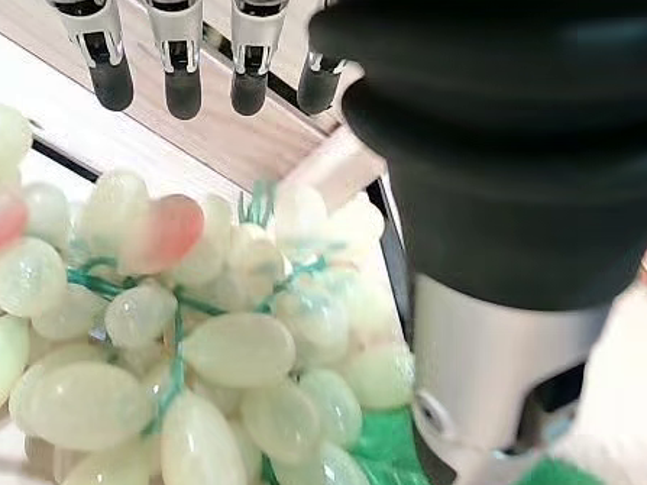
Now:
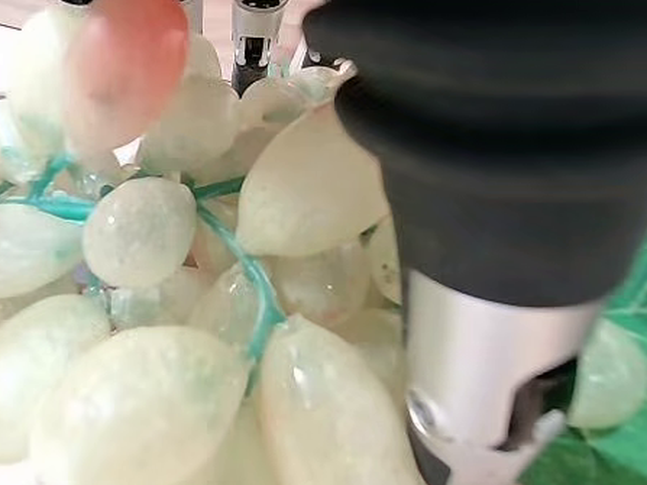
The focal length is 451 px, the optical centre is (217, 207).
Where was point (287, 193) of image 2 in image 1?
[210, 342]
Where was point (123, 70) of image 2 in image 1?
[142, 235]
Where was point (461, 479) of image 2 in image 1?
on the gripper
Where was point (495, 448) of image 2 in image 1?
on the gripper
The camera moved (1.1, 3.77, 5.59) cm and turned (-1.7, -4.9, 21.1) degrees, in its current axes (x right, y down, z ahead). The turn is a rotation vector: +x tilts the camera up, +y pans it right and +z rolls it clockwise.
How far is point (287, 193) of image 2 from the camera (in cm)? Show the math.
Match in image 1: (210, 342)
Lens distortion: small
Without the rotation = (210, 342) rotated by (1.7, 4.9, -21.1) degrees = (294, 315)
Parallax in y = 315 - 193 = 122 px
Pixels from centre = 315 - 207 = 108 px
Depth = (focal length * move down - pixels from centre * move ahead) / parallax = (451 * 3.77 - 108 * 5.59) / 122 = (1700.27 - 603.72) / 122 = 1096.55 / 122 = 9.0 cm
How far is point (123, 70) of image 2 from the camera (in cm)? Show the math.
Match in image 1: (142, 235)
Lens distortion: small
Without the rotation = (142, 235) rotated by (1.7, 4.9, -21.1) degrees = (193, 240)
Parallax in y = 240 - 70 = 170 px
Pixels from centre = 240 - 207 = 33 px
Depth = (focal length * move down - pixels from centre * move ahead) / parallax = (451 * 3.77 - 33 * 5.59) / 170 = (1700.27 - 184.47) / 170 = 1515.8 / 170 = 8.9 cm
